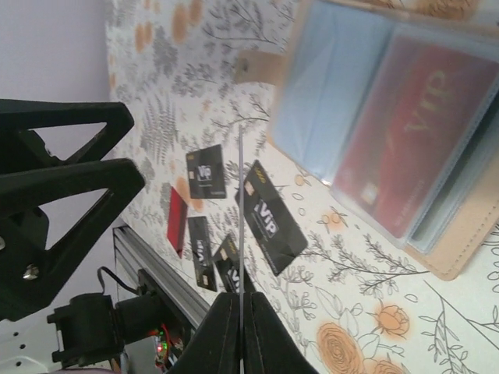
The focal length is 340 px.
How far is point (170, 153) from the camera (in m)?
0.440
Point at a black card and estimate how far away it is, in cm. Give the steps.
Location: (268, 218)
Edges: (246, 175), (292, 259)
Apparent span = √((292 - 246)² + (259 - 175)²) = 96 px
True span ≈ 8.4 cm
Distance from the camera = focal length × true span / apparent span = 340 × 8.4 / 96 = 29.8 cm
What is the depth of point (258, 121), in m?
0.274
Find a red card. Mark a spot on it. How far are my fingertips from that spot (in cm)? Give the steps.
Where the fingertips would meet: at (246, 308), depth ≈ 9.5 cm
Red card: at (433, 82), depth ≈ 15.6 cm
Forward = object depth - fingertip depth = 15.6 - 9.5 = 6.1 cm
Right of the fingertips ≈ 8.9 cm
Down from the fingertips ≈ -8.5 cm
Distance = √(forward² + right² + down²) = √(6.1² + 8.9² + (-8.5)²) = 13.7 cm
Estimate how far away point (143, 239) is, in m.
0.602
